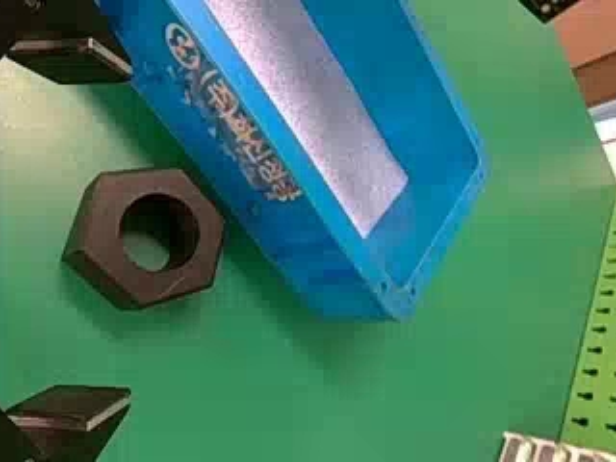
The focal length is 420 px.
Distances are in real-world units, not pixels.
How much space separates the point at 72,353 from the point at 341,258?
0.191 m

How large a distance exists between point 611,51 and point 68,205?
268.6cm

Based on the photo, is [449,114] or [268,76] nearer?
[268,76]

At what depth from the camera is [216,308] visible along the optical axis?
339mm

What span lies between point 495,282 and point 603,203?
0.582m

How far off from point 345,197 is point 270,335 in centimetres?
15.8

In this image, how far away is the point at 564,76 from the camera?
0.928 metres

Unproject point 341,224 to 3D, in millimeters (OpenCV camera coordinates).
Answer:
(24, -5, 291)

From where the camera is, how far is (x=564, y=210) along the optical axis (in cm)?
81.0

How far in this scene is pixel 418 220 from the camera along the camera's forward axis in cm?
40.5

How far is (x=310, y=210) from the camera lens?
311mm

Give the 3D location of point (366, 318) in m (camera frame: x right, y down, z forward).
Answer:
(0.049, 0.073, 0.342)

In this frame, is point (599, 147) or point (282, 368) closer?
point (282, 368)

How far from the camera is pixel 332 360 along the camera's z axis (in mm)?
402

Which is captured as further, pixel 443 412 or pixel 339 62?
pixel 443 412

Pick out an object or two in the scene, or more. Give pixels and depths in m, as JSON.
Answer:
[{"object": "nut", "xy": [97, 231], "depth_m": 0.247}, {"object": "bin", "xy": [307, 255], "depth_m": 0.337}]

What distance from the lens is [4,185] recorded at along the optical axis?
0.878 feet

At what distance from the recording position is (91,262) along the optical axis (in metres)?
0.247
